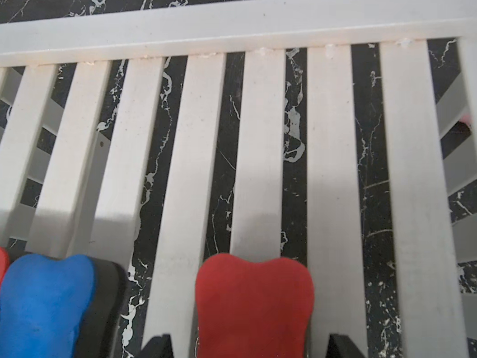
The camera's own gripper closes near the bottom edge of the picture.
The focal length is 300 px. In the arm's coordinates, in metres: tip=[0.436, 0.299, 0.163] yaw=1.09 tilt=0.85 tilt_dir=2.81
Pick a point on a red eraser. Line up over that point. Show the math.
Red eraser: at (254, 292)
Where the gripper would land: (252, 351)
Error right in the picture ≈ 0.002 m
Error up in the picture ≈ 0.016 m
Picture right, in the arm's axes = (cos(yaw), sin(yaw)) = (cos(1.09), sin(1.09)) = (0.462, 0.887)
Picture up, in the arm's axes = (-sin(yaw), cos(yaw)) = (-0.887, 0.462)
Move = error right · picture right + error up · picture up = 0.002 · (0.462, 0.887) + 0.016 · (-0.887, 0.462) = (-0.013, 0.009) m
Goal = tip + move = (0.436, 0.299) + (-0.013, 0.009) = (0.423, 0.308) m
Length of the move = √((-0.013)² + 0.009²) = 0.016 m
Lined up before moving (within 0.02 m)? 0.016 < 0.02, so yes
